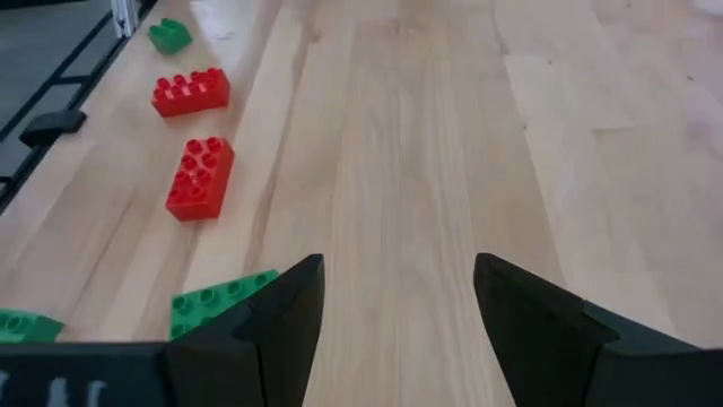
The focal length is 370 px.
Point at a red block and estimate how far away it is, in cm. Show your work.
Position in the image: (197, 192)
Opposite edges: (176, 172), (226, 186)
Apparent size = √((226 - 176)² + (186 - 172)²) = 52 px
True size ≈ 3.6 cm
Distance = focal length · true size / apparent size = 370 · 3.6 / 52 = 25.6 cm
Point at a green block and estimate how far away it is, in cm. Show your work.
Position in the image: (197, 305)
Opposite edges: (171, 319), (269, 270)
Apparent size = √((269 - 171)² + (319 - 270)²) = 110 px
True size ≈ 6.0 cm
Distance = focal length · true size / apparent size = 370 · 6.0 / 110 = 20.2 cm
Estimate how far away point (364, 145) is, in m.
0.28
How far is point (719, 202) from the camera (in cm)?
21.9
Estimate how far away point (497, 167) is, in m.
0.26
